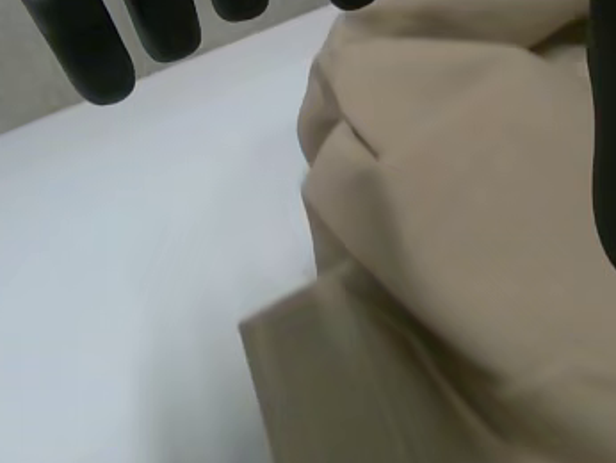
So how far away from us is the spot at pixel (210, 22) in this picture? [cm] Roughly 74.6 cm from the viewpoint.
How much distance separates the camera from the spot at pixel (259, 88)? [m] The spot at pixel (259, 88) sits about 0.598 m away.
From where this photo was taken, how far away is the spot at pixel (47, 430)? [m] I'd say 0.300 m.
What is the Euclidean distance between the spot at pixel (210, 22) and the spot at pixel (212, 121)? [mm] Roughly 229 mm in a straight line.
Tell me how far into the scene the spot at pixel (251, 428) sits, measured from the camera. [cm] About 26.4 cm.
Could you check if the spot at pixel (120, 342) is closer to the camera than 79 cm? yes
